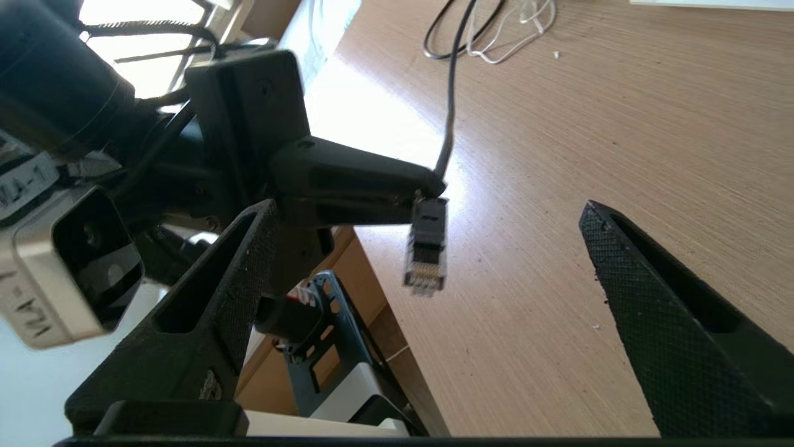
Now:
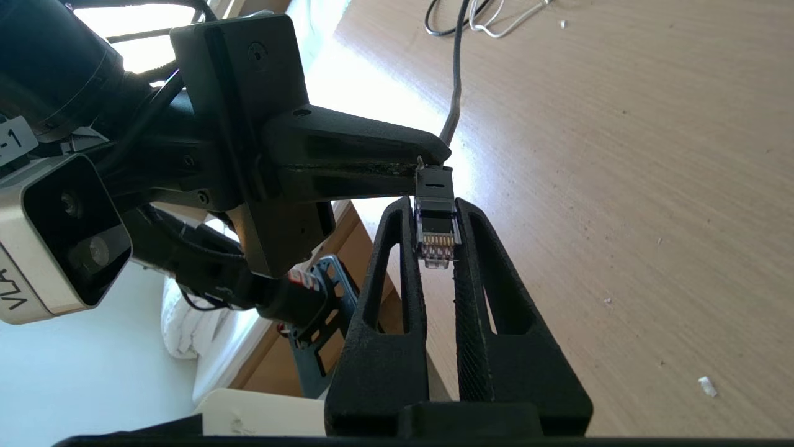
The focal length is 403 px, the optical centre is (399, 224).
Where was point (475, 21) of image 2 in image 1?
[472, 47]
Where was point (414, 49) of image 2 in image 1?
[412, 70]
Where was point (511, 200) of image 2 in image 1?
[504, 224]
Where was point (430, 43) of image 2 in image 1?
[428, 65]
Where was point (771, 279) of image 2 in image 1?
[750, 312]
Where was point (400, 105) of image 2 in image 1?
[398, 125]
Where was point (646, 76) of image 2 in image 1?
[634, 109]
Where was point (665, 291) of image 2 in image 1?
hidden
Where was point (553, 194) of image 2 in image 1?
[544, 219]
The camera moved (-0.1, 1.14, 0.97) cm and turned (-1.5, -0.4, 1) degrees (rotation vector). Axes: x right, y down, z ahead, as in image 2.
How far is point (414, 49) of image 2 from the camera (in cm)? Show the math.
Same point in image 1: (412, 70)
Lens distortion: small
Without the rotation = (412, 70) rotated by (1.5, 0.4, -1) degrees = (412, 58)
Parallax in y = 58 − 49 = 9 px, too small to triangulate
Estimated depth ≈ 67.4 cm
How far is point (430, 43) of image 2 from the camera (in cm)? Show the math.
Same point in image 1: (428, 65)
Lens distortion: small
Without the rotation = (428, 65) rotated by (1.5, 0.4, -1) degrees = (428, 52)
Parallax in y = 52 − 43 = 9 px, too small to triangulate
Estimated depth ≈ 63.7 cm
